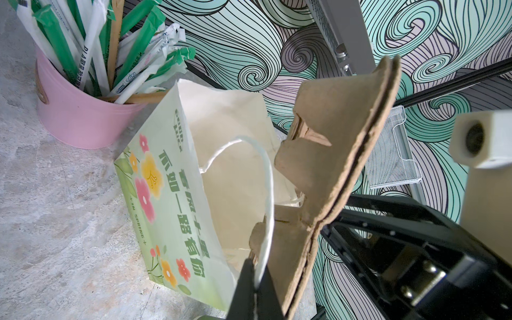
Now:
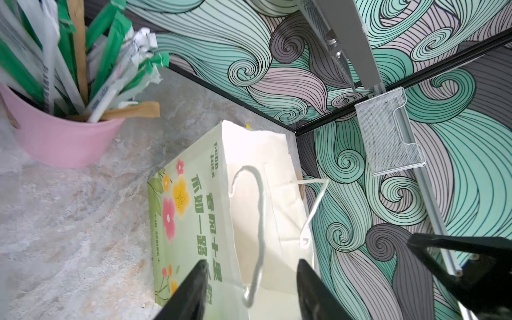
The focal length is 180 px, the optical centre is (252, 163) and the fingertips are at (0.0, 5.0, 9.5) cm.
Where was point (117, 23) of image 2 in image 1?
[153, 15]
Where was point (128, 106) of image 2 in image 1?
[155, 91]
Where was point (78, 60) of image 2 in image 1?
[111, 46]
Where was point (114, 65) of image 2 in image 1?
[142, 54]
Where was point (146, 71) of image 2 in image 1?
[175, 61]
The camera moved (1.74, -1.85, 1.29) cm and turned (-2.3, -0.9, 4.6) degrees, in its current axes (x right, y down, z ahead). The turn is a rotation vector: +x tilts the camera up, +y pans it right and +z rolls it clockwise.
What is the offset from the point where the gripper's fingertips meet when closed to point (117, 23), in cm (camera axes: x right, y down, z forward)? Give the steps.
In image 1: (153, 15)
Lens distortion: small
Without the rotation = (153, 15) rotated by (2.3, 0.9, -4.6) degrees = (141, 13)
Shift in x = 141 − 117 = 24 px
Pixels from centre = 141 − 252 = -111 px
Depth = (focal length × move right − pixels from centre × move ahead) / shift = (180 × 1.74 − (-111) × 1.29) / 24 = (313.2 − (-143.19)) / 24 = 456.39 / 24 = 19.0 cm
Right of the camera ≈ -14.3 cm
Down from the camera ≈ -14.0 cm
From the fingertips = (right, down, depth) − fingertips = (-14.3, -14.0, 19.0) − (0.0, 5.0, 9.5) = (-14.3, -19.0, 9.5) cm
Would closing now pinch that exact spot? no
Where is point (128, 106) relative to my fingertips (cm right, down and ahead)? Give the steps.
In image 1: (155, 91)
Lens distortion: small
Without the rotation = (155, 91) rotated by (2.3, 0.9, -4.6) degrees = (151, 91)
Shift in x = 151 − 128 = 23 px
Pixels from centre = 151 − 252 = -101 px
Depth = (focal length × move right − pixels from centre × move ahead) / shift = (180 × 1.74 − (-101) × 1.29) / 23 = (313.2 − (-130.29)) / 23 = 443.49 / 23 = 19.3 cm
Right of the camera ≈ -13.3 cm
Down from the camera ≈ -5.8 cm
From the fingertips = (right, down, depth) − fingertips = (-13.3, -5.8, 19.3) − (0.0, 5.0, 9.5) = (-13.3, -10.8, 9.8) cm
Would closing now pinch that exact spot? no
